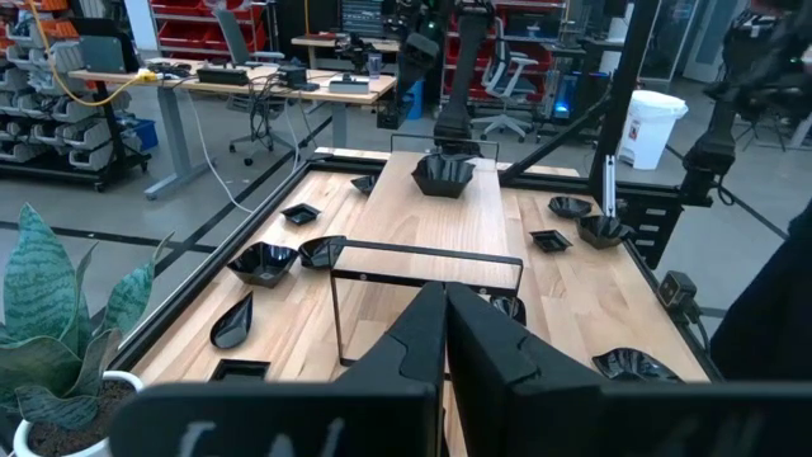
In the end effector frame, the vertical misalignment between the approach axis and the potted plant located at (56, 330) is 0.134m down.
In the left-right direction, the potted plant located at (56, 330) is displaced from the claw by 0.301m to the left.
